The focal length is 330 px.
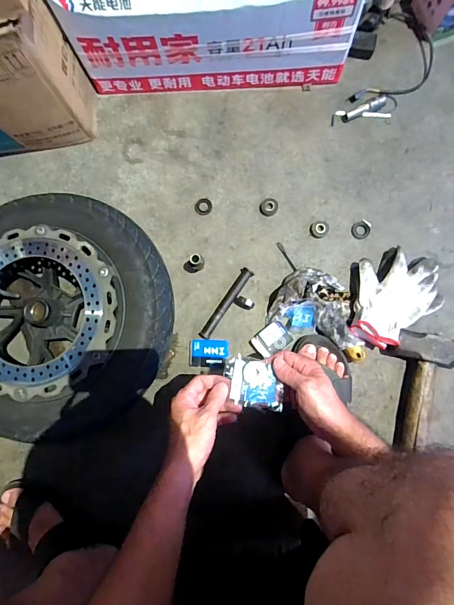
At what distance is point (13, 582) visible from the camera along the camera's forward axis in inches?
20.05

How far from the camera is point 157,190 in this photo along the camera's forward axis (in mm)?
644

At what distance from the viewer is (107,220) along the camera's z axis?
53.5cm

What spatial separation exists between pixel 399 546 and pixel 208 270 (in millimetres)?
509

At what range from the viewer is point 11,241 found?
52.4 centimetres

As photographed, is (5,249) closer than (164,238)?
Yes

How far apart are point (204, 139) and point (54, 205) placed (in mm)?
307

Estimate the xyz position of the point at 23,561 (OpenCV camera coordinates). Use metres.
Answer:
(-0.312, 0.398, 0.515)

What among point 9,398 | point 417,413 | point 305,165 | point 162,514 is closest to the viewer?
point 162,514

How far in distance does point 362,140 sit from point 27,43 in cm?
56.0

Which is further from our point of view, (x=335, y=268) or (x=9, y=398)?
(x=335, y=268)

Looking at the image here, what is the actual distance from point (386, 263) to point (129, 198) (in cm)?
49.0

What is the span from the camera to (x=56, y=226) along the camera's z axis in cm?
52.5

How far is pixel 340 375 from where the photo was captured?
0.556m

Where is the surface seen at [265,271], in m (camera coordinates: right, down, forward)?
(0.071, -0.058, 0.620)

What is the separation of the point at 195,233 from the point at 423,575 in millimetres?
568

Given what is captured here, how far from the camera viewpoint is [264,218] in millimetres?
629

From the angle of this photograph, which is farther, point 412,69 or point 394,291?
point 412,69

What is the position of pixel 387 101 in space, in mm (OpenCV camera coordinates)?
(308, -385, 642)

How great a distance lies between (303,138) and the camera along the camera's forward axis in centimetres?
64.6

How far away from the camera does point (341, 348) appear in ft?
1.838

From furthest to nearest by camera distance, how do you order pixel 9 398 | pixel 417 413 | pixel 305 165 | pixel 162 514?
1. pixel 305 165
2. pixel 417 413
3. pixel 9 398
4. pixel 162 514

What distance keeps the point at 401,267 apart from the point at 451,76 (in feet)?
1.401
